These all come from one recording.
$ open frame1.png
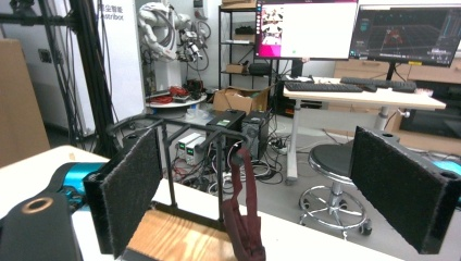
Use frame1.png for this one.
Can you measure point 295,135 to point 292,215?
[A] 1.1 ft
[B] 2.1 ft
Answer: [B] 2.1 ft
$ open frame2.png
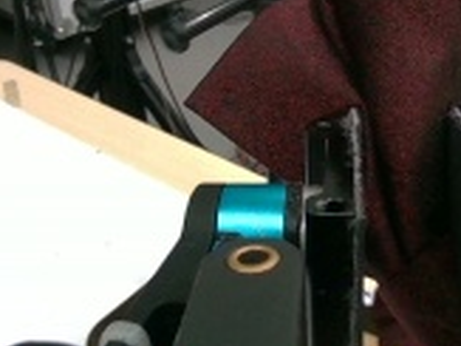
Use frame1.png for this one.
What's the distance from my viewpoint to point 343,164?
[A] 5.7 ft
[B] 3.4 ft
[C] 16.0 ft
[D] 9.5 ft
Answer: [B] 3.4 ft
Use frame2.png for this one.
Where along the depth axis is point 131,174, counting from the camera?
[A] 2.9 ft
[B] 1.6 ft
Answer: [B] 1.6 ft
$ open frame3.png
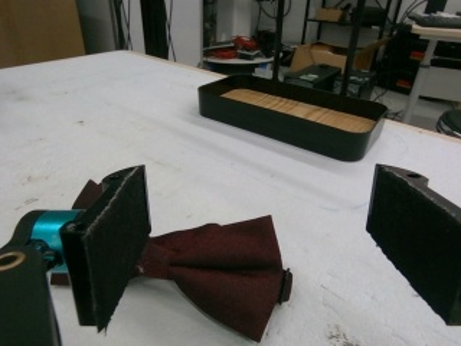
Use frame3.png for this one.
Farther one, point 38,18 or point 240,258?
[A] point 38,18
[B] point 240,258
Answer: [A] point 38,18
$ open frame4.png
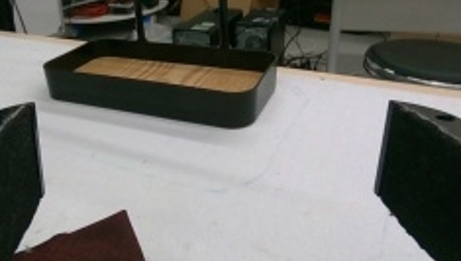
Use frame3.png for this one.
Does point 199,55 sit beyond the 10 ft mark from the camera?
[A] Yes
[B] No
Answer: [B] No
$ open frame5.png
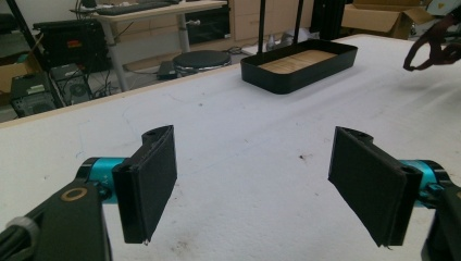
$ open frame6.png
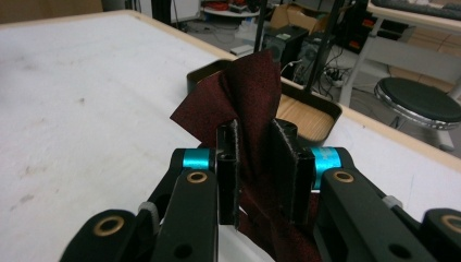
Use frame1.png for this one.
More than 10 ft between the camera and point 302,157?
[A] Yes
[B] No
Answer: [B] No
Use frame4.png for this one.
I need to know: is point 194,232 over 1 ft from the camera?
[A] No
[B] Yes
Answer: [A] No
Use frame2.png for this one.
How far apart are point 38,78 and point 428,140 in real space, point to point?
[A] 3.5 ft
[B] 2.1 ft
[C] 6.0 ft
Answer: [B] 2.1 ft
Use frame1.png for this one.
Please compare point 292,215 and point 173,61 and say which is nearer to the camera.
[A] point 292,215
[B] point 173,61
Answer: [A] point 292,215
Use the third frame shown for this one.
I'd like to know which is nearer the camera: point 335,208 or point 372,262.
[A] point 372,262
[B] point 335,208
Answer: [A] point 372,262
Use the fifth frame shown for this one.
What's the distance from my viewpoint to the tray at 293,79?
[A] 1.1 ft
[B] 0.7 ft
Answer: [A] 1.1 ft
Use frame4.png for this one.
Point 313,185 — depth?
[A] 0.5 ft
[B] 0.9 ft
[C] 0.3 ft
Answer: [B] 0.9 ft
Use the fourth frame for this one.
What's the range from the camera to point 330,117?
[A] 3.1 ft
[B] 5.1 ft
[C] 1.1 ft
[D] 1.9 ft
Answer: [C] 1.1 ft
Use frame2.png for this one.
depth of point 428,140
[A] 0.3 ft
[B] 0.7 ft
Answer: [A] 0.3 ft
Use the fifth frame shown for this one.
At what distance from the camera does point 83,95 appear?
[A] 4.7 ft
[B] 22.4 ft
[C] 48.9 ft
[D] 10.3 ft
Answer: [A] 4.7 ft
